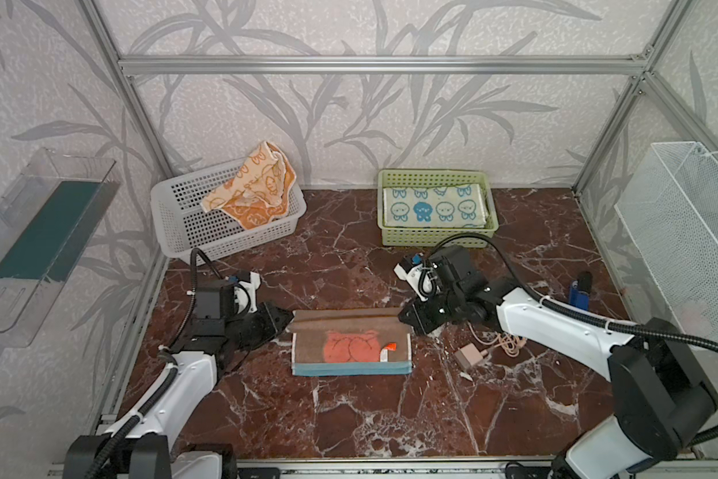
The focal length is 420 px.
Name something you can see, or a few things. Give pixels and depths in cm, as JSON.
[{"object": "white wire mesh basket", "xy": [708, 275], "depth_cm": 80.7}]
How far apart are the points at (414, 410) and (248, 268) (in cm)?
52.1
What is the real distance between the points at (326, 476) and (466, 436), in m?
0.276
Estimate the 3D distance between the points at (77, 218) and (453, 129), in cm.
88.5
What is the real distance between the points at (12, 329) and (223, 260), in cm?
54.8
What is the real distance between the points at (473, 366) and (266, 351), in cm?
44.7
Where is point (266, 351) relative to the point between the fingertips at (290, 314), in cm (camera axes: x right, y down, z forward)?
-6.2, 9.2, 5.1
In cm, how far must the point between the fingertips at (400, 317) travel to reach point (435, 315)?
12.5
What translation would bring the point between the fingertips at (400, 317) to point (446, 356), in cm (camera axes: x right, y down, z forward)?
10.4, 9.3, 3.6
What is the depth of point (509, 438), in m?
0.821
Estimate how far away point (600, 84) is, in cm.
103.9
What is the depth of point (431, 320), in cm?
78.8
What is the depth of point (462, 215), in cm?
110.9
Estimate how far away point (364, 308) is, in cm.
100.2
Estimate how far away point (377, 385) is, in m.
0.885
